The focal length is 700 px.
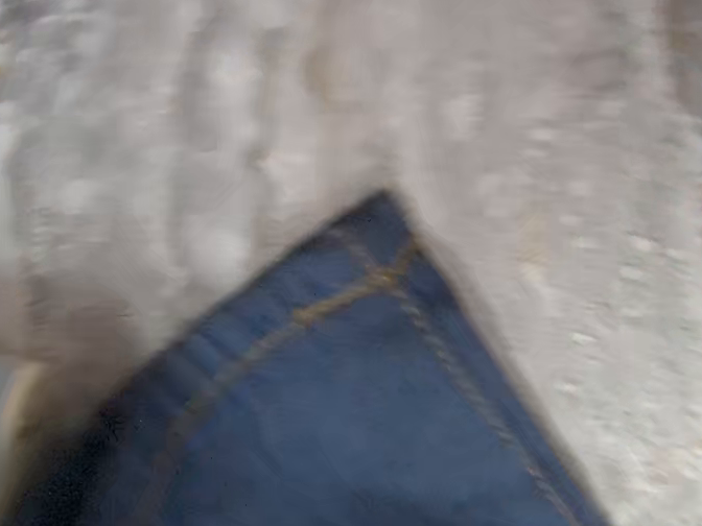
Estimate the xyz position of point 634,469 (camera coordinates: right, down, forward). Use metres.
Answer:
(0.074, 0.051, 0.174)

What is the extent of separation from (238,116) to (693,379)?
0.127 metres

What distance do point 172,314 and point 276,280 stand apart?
0.076 feet

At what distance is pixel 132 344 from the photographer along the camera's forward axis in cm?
15.4

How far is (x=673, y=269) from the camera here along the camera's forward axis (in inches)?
6.69

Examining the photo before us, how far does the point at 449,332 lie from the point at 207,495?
0.065 meters

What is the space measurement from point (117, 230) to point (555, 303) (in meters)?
0.100

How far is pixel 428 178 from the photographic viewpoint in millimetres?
159

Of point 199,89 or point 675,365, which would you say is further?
point 675,365

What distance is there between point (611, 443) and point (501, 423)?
0.031 metres

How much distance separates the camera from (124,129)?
150 millimetres

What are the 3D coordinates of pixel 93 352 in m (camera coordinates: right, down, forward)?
(-0.054, 0.019, 0.153)

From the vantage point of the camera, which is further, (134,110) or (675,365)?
(675,365)

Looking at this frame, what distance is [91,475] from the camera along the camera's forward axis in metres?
0.153

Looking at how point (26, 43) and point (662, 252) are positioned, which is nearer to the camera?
point (26, 43)

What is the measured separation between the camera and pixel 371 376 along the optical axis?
6.36 inches

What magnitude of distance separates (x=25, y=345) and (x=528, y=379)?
112 millimetres

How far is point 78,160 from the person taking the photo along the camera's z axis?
5.86 inches

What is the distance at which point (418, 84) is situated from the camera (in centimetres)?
15.7

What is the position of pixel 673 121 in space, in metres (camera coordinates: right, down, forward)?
(0.077, -0.031, 0.166)

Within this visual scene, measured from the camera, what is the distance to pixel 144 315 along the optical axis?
0.504ft
